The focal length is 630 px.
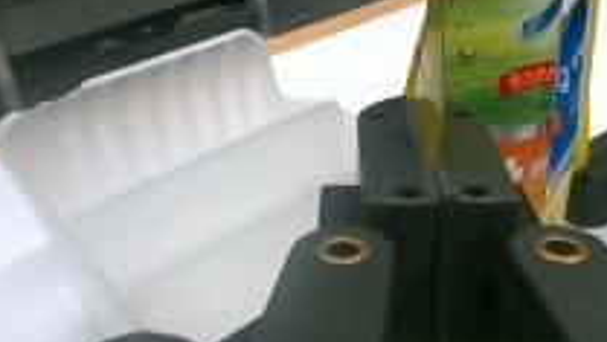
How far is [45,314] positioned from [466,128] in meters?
0.240

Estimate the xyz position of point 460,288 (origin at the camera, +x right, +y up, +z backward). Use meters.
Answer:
(0.022, -0.016, -0.085)

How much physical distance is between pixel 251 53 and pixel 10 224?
0.161 metres

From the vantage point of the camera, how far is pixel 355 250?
0.080 meters

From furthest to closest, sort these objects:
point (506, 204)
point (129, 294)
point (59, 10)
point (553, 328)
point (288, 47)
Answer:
1. point (59, 10)
2. point (288, 47)
3. point (129, 294)
4. point (506, 204)
5. point (553, 328)

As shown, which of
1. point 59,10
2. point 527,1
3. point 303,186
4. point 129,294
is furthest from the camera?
point 59,10

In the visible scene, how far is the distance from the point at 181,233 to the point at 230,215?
25mm

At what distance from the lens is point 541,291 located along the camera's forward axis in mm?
66

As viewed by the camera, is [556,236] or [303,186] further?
[303,186]

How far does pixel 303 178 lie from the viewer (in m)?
0.306

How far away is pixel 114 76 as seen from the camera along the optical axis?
0.266 metres

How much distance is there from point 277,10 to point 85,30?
866mm

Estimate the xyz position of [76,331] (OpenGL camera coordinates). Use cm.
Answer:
(-9.5, -6.8, -27.8)

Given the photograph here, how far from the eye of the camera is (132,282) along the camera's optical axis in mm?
264

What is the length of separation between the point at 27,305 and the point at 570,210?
0.235m

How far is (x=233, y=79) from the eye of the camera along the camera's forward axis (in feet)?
0.977

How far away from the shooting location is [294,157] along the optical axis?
296 mm

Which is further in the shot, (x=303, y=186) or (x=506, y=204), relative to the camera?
(x=303, y=186)

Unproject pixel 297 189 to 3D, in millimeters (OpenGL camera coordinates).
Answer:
(-2, -9, -307)

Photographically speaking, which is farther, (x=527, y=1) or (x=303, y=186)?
(x=303, y=186)

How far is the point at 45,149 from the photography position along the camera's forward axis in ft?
0.829

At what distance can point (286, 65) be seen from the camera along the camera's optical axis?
48.9 centimetres
